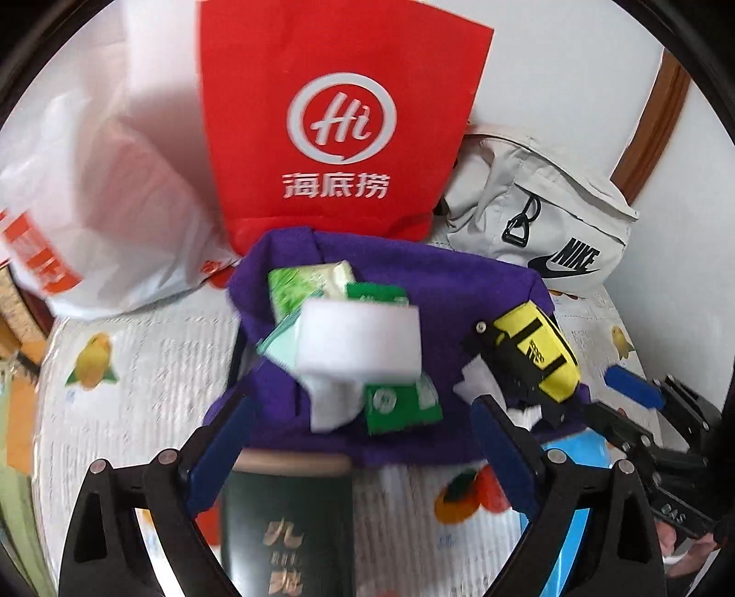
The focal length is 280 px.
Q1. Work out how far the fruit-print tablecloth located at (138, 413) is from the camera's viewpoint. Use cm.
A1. About 18.3 cm.

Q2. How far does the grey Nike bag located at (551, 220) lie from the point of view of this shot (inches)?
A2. About 10.2 in.

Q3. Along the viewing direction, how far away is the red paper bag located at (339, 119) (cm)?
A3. About 18.1 cm.

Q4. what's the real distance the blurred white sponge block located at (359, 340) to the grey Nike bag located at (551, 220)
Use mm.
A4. About 266 mm.

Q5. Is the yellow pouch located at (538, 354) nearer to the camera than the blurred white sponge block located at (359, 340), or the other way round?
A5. The blurred white sponge block.

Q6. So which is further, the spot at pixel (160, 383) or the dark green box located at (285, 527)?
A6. The spot at pixel (160, 383).

